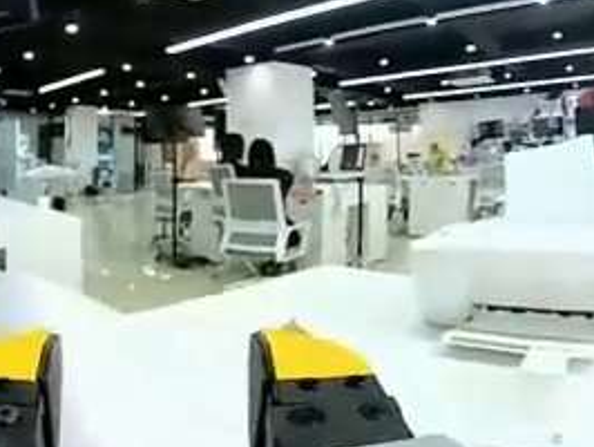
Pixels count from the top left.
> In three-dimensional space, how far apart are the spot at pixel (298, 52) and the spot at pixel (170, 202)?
Around 7.9 feet.
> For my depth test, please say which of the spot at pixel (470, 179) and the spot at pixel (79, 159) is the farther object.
The spot at pixel (470, 179).
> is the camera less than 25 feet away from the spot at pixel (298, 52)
Yep.
